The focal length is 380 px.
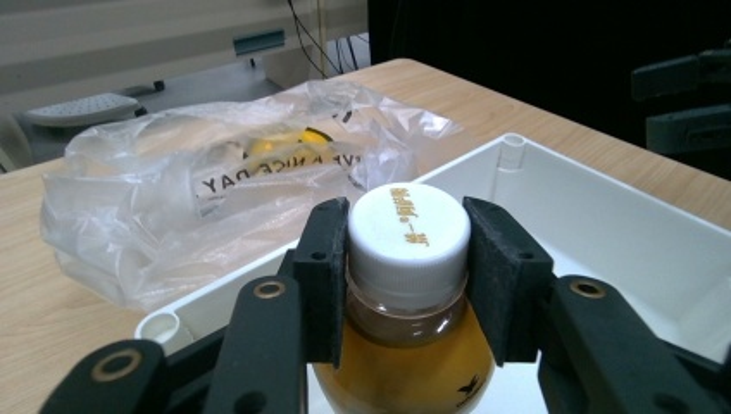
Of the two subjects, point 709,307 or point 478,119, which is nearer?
point 709,307

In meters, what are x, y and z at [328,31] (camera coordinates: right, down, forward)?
(-0.165, -0.767, 1.631)

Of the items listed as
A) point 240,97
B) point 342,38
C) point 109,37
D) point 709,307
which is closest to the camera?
point 709,307

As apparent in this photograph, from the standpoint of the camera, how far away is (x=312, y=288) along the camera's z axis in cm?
7.2

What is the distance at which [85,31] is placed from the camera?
3.700 feet

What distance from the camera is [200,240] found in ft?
0.681

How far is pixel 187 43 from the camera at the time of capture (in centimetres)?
131.2

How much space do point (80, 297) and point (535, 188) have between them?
365 millimetres

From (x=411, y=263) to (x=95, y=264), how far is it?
0.633 ft

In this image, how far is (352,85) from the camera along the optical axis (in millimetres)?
370

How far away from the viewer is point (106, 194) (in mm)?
241

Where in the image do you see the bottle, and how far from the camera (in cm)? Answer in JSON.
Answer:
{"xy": [407, 285], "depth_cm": 7.9}

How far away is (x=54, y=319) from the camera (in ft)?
0.871

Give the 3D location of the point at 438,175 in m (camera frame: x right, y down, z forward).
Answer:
(0.052, -0.023, 0.267)

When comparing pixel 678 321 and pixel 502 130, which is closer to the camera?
pixel 678 321

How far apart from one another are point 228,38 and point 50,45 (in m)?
0.530

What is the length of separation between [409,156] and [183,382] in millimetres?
304

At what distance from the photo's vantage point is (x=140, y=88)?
197.3 cm
